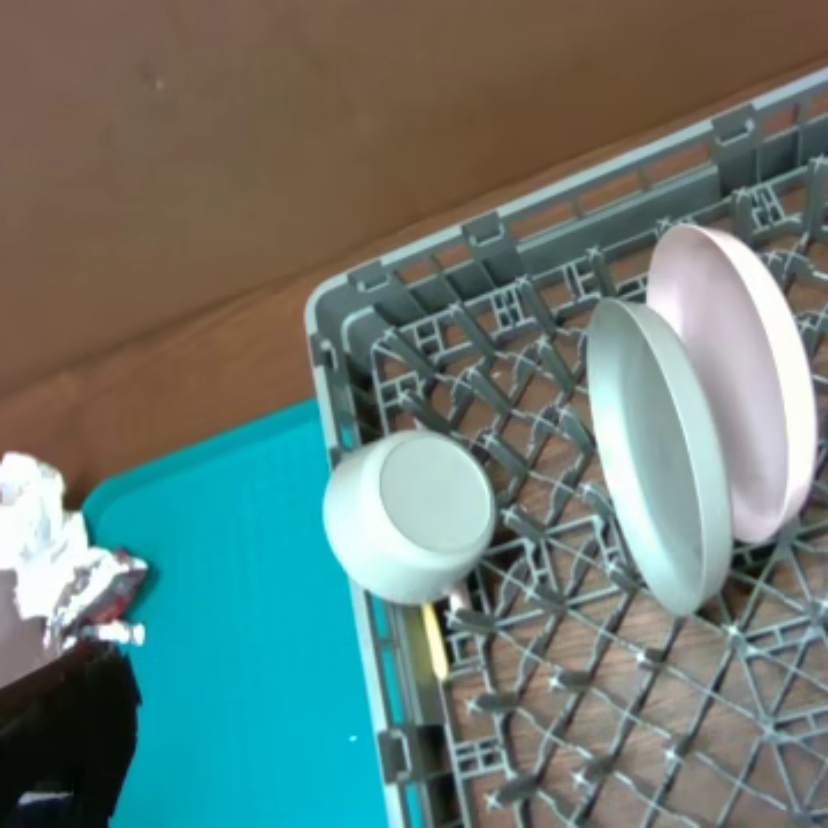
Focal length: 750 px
**How far is the small white cup seen at x=410, y=493 in front of your fingers, counting only the direction they point? Tell me briefly.**
About 0.339 meters.

**whats the distance to the plate seen at x=661, y=451 from the gripper fingers
Tell me briefly.**
Something like 0.370 meters.

**sideways move needed to align with the small white cup seen at x=410, y=493? Tell me briefly.**
Probably 0.049 meters left.

